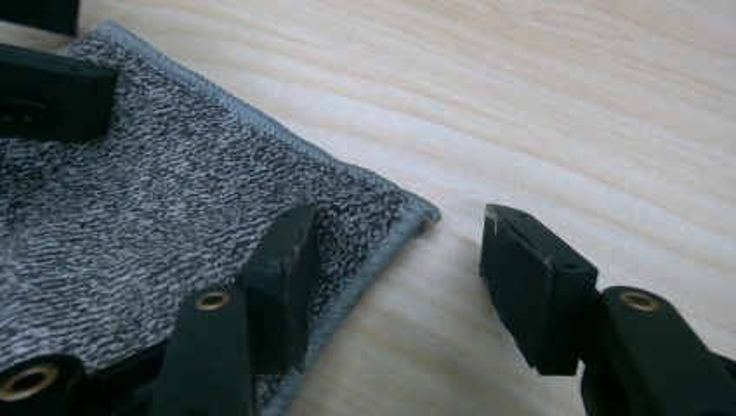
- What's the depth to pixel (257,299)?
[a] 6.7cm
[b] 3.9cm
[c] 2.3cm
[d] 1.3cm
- a
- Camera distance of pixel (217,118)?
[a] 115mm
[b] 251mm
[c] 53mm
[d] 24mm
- a
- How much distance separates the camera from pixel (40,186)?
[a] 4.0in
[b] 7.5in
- a
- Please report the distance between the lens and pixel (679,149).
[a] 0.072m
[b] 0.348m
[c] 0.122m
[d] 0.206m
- c
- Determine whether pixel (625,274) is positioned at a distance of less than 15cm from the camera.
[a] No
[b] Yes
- b
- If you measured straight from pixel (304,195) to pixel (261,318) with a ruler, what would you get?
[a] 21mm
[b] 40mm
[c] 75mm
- b
